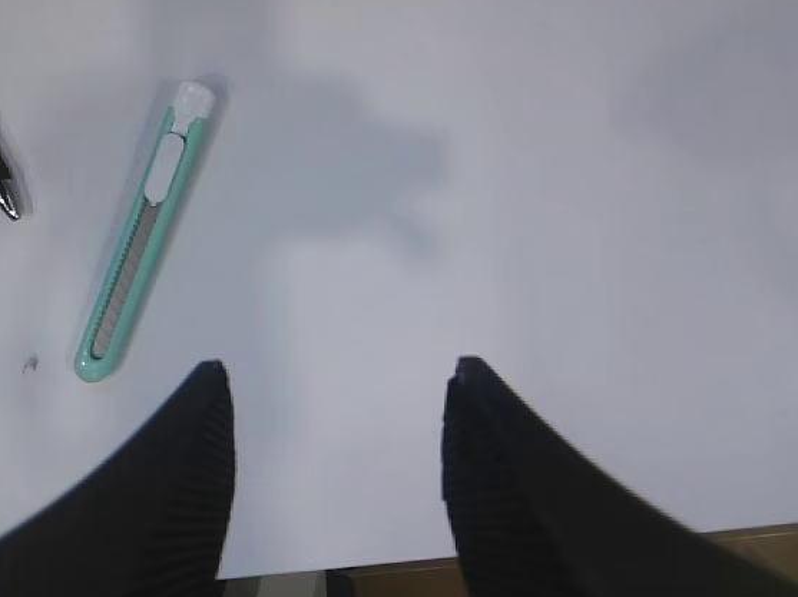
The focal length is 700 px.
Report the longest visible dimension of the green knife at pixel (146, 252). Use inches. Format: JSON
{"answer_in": 5.0}
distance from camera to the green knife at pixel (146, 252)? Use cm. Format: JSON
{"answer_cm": 28.6}
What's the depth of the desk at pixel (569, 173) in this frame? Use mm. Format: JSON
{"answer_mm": 292}
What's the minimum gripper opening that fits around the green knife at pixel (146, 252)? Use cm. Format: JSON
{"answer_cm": 1.8}
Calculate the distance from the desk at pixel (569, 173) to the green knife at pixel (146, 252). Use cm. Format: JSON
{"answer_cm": 17.6}
